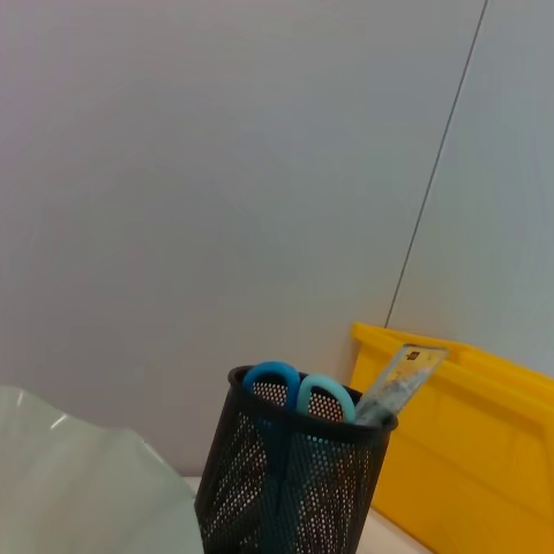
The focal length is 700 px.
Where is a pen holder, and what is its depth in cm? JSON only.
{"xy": [290, 478], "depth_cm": 29.6}
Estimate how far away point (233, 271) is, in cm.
45.1
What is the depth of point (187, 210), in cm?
42.1
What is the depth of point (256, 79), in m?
0.43
